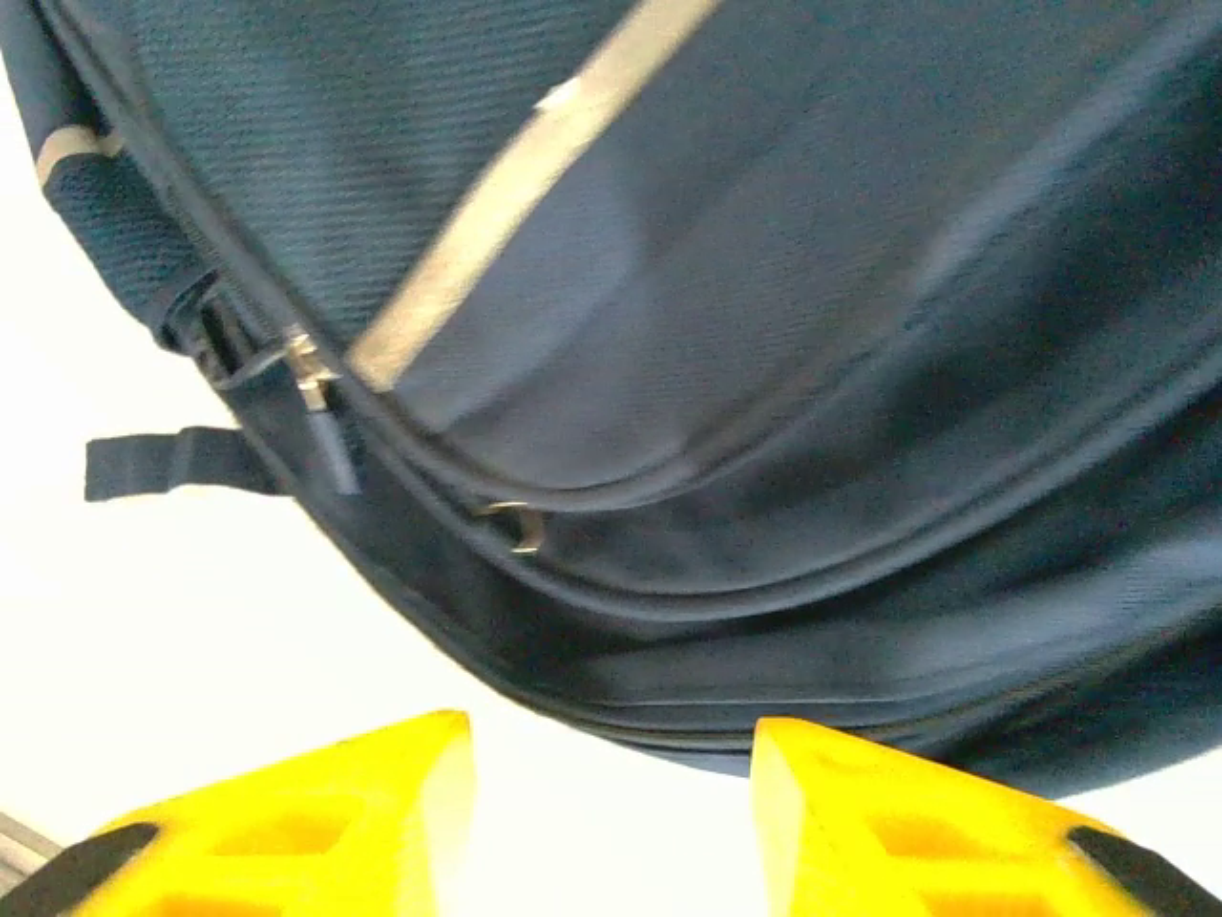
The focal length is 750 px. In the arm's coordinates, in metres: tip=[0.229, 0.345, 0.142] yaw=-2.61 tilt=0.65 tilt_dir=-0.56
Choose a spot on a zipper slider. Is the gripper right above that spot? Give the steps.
Zipper slider: at (308, 367)
Going straight down, the gripper lands at: (712, 688)
Gap right in the picture ~ -0.079 m
Gap up in the picture ~ 0.064 m
Picture right, in the arm's axes = (cos(yaw), sin(yaw)) = (cos(-2.61), sin(-2.61)) = (-0.862, -0.507)
Picture up, in the arm's axes = (-sin(yaw), cos(yaw)) = (0.507, -0.862)
Move = gap right * picture right + gap up * picture up = -0.079 * (-0.862, -0.507) + 0.064 * (0.507, -0.862) = (0.101, -0.015) m
New position = tip + move = (0.229, 0.345) + (0.101, -0.015) = (0.330, 0.330) m
Length of the move = sqrt(0.101**2 + (-0.015)**2) = 0.102 m
Lined up (within 0.02 m)? 0.102 >= 0.02, so no
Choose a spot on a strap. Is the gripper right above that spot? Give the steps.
Strap: at (125, 467)
Going straight down, the gripper lands at: (712, 688)
Gap right in the picture ~ -0.248 m
Gap up in the picture ~ 0.062 m
Picture right, in the arm's axes = (cos(yaw), sin(yaw)) = (cos(-2.61), sin(-2.61)) = (-0.862, -0.507)
Picture up, in the arm's axes = (-sin(yaw), cos(yaw)) = (0.507, -0.862)
Move = gap right * picture right + gap up * picture up = -0.248 * (-0.862, -0.507) + 0.062 * (0.507, -0.862) = (0.245, 0.072) m
New position = tip + move = (0.229, 0.345) + (0.245, 0.072) = (0.474, 0.417) m
Length of the move = sqrt(0.245**2 + 0.072**2) = 0.255 m
Lined up (within 0.02 m)? 0.255 >= 0.02, so no
